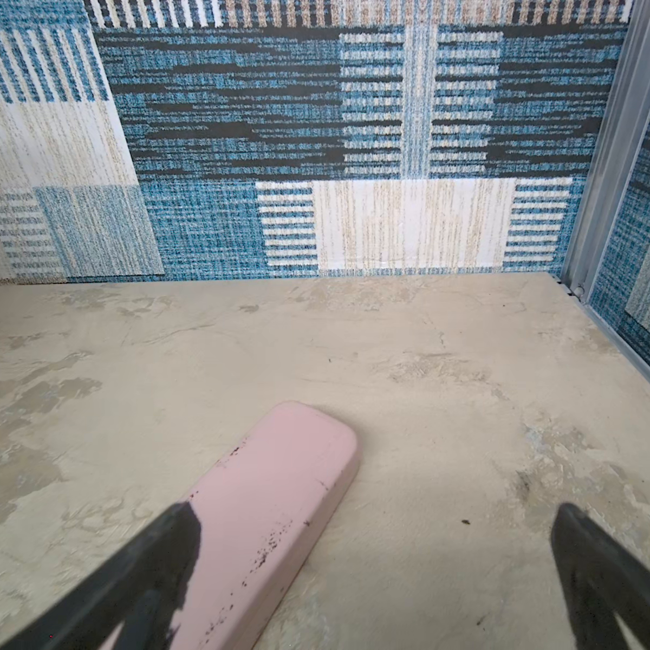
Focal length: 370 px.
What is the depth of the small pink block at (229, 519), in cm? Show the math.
True size ≈ 7.2 cm
Endpoints: (188, 495), (302, 563)
Apparent size = √((302 − 188)² + (563 − 495)²) = 133 px
Distance = focal length × true size / apparent size = 370 × 7.2 / 133 = 20.0 cm
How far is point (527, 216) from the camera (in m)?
0.472
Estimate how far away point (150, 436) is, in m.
0.273
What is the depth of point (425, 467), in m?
0.250
